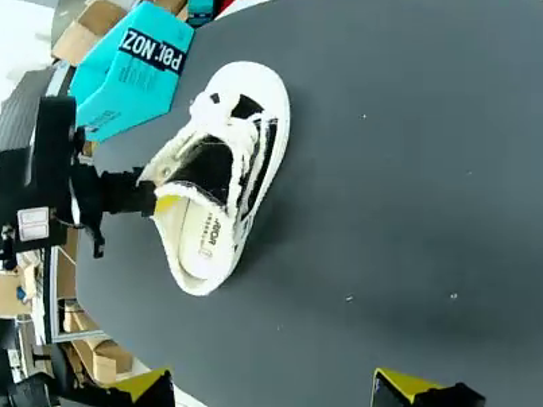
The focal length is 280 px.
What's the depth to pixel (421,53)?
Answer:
approximately 27.0 cm
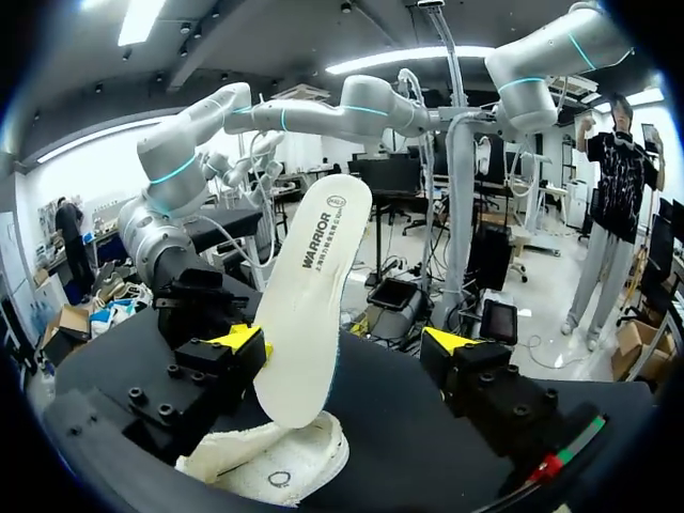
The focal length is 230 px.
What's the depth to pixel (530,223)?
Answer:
approximately 239.3 cm
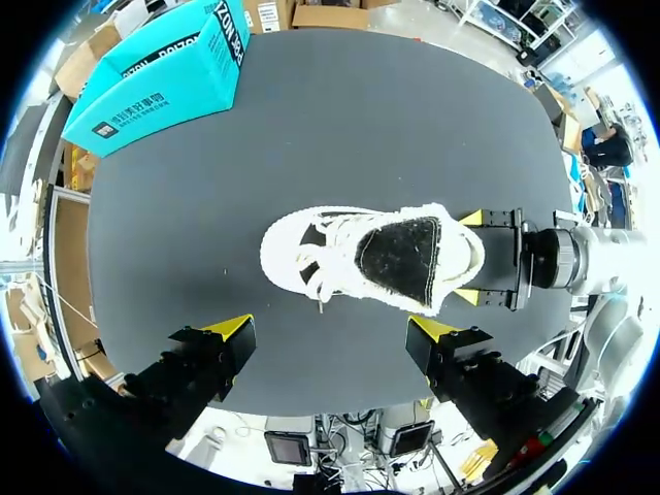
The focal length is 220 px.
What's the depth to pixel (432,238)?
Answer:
approximately 14.7 cm
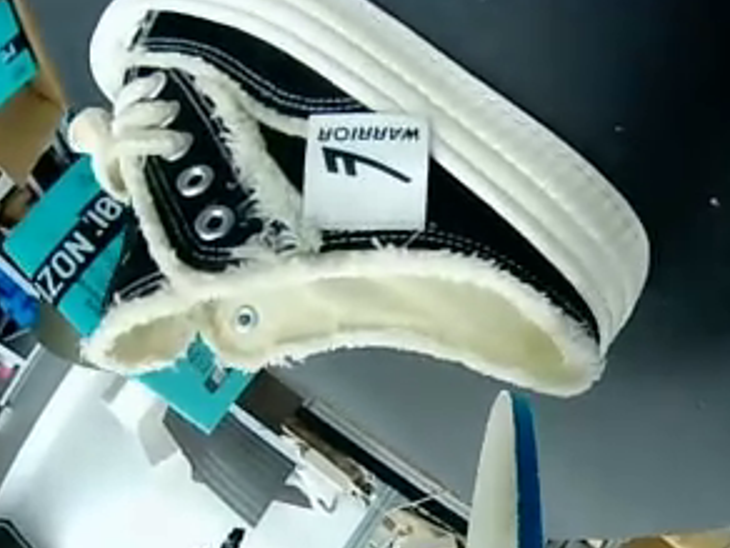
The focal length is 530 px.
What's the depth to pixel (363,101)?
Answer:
approximately 15.1 cm
